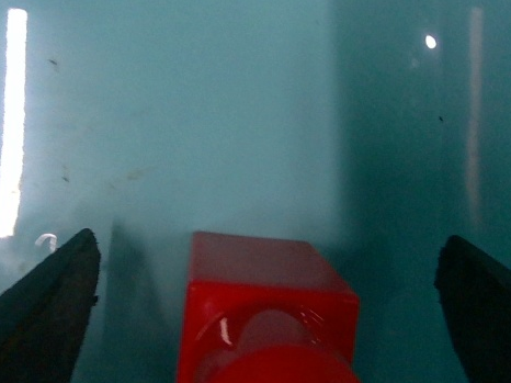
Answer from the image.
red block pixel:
<264, 313>
